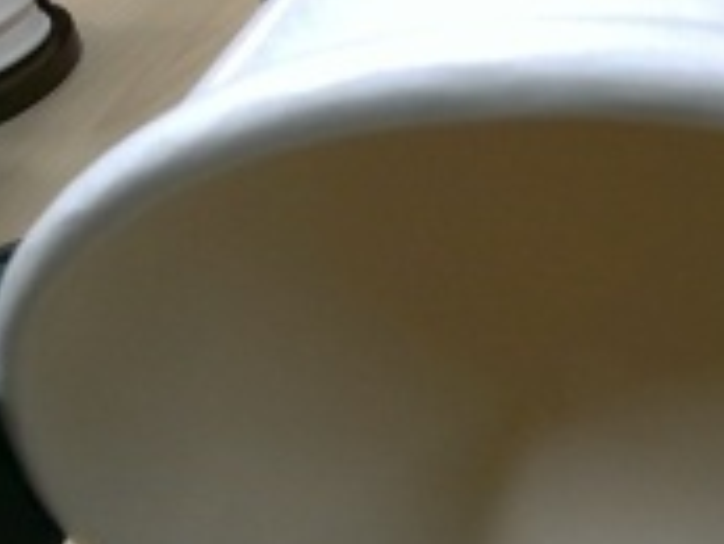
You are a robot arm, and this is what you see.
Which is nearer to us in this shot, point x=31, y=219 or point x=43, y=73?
point x=31, y=219
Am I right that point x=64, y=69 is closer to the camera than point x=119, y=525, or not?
no
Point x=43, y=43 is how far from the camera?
36.2 cm
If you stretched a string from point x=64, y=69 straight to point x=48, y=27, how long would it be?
2.0 cm
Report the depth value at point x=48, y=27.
37.0 cm
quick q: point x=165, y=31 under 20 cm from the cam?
no
